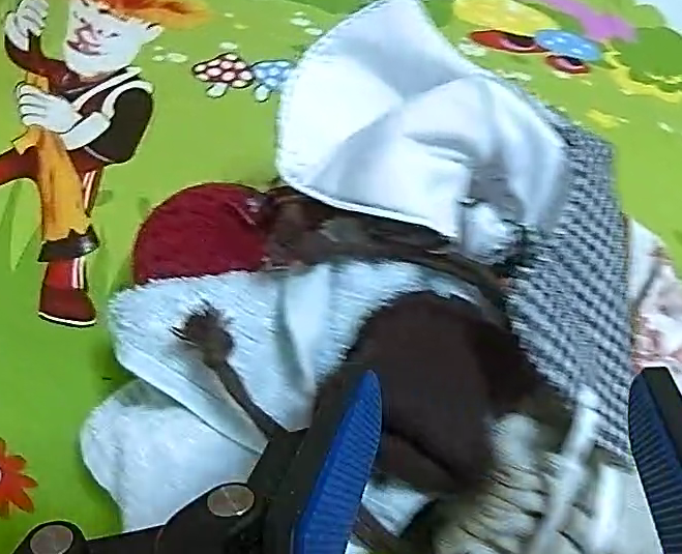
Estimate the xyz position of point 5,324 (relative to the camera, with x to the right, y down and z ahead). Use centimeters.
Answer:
(-14.3, 2.3, 24.3)

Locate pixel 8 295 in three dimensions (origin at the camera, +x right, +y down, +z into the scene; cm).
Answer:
(-14.7, 1.1, 25.2)

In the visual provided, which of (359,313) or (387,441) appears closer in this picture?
(387,441)

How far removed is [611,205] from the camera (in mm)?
189

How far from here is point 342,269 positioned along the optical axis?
0.180 metres

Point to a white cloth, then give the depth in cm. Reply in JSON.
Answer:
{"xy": [408, 116], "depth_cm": 17.4}

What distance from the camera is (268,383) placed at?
0.563 ft

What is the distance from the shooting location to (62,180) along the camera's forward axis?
0.292m

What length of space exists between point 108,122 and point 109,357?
5.34 inches

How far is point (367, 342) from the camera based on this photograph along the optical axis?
0.550 feet

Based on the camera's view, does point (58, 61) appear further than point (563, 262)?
Yes

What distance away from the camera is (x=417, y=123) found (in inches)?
6.83

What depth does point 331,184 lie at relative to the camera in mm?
178

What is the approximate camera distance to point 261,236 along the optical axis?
20.2 cm

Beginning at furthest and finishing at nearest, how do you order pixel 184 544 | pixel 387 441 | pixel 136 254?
pixel 136 254 > pixel 387 441 > pixel 184 544

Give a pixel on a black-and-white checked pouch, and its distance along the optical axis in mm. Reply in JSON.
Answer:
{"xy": [585, 282], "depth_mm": 172}

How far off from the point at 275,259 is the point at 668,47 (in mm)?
465

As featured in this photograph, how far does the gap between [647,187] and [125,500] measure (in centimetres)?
33.7

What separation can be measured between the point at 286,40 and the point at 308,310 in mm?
261
